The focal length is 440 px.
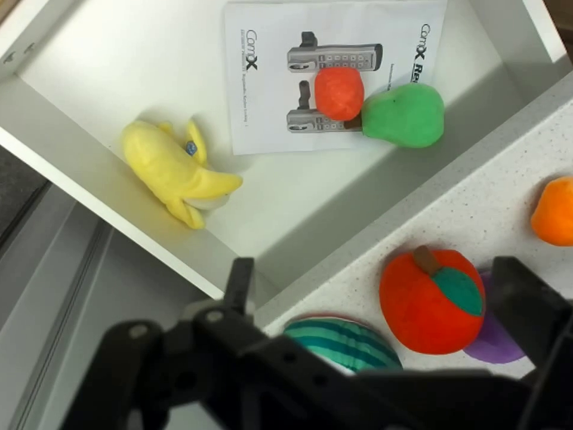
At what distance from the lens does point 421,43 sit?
434 mm

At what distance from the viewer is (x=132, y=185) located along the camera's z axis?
17.69 inches

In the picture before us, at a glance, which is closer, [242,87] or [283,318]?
[283,318]

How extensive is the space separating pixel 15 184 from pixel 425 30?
1216 millimetres

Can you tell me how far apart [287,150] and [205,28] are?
0.147m

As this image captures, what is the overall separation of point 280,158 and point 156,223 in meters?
0.151

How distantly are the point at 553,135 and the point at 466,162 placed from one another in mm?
63

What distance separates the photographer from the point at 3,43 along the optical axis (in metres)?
0.320

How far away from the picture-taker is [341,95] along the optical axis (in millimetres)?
413

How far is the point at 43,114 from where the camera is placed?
40.6cm

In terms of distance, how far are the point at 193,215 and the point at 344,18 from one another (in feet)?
0.807

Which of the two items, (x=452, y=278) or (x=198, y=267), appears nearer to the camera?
(x=452, y=278)

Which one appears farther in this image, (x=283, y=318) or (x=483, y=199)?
(x=283, y=318)

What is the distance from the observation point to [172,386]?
11.2 centimetres

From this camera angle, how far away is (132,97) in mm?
436

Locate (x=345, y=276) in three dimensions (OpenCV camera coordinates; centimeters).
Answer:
(5.1, 5.3, 37.7)

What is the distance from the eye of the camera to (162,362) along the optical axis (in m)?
0.109

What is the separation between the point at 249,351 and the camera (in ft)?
0.307

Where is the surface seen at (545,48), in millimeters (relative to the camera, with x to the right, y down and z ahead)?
(221, -142, 374)

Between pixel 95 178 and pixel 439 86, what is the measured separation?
1.179ft

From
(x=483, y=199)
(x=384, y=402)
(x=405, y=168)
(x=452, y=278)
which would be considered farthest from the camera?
(x=405, y=168)

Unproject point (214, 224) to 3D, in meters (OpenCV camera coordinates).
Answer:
(-0.086, 0.012, 0.519)

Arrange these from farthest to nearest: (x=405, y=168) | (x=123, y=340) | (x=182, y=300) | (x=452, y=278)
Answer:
(x=182, y=300) > (x=405, y=168) > (x=452, y=278) > (x=123, y=340)
